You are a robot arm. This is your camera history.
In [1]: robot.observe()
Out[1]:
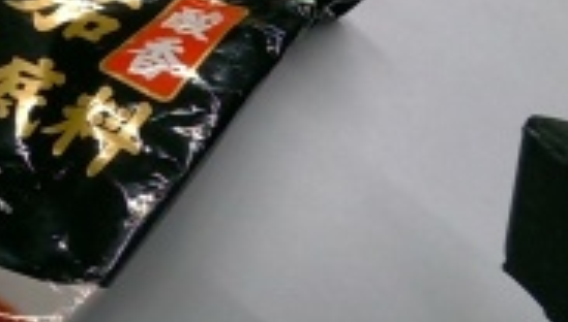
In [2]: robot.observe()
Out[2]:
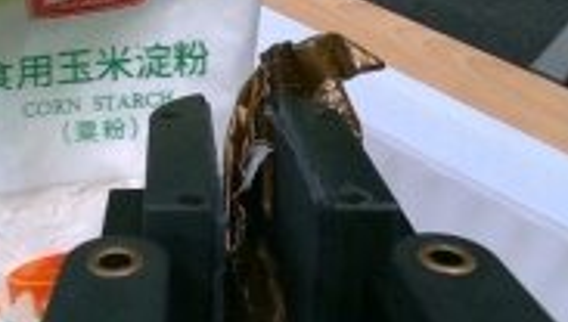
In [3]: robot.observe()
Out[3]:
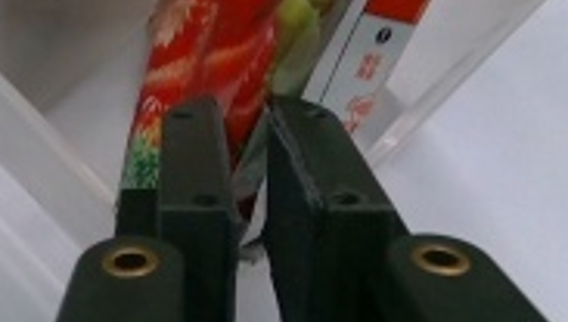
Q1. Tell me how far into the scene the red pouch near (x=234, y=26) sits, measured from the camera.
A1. 11.9 centimetres

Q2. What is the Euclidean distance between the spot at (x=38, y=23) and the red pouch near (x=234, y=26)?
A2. 7.4 centimetres

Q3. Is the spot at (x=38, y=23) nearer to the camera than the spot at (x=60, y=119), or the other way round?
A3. the spot at (x=38, y=23)

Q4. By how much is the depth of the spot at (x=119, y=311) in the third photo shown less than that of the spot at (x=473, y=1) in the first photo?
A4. 14.6 centimetres

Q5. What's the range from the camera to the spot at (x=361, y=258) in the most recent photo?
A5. 7.9 centimetres

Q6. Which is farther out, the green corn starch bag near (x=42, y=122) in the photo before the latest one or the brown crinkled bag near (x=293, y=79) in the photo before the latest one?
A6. the green corn starch bag

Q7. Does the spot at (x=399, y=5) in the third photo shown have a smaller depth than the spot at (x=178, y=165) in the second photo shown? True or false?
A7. false

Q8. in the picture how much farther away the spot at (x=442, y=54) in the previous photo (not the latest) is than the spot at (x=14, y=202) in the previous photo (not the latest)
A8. 22.8 centimetres

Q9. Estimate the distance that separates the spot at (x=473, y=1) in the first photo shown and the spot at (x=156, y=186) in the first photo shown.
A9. 13.1 centimetres

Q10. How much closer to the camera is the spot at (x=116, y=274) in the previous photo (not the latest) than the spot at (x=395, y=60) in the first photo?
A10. 11.6 centimetres

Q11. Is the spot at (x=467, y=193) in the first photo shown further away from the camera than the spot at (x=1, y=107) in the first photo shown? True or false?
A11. true

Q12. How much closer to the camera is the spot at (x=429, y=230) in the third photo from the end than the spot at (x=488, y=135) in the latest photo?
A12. 9.3 centimetres

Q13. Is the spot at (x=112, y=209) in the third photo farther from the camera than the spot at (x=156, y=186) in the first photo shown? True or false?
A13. true

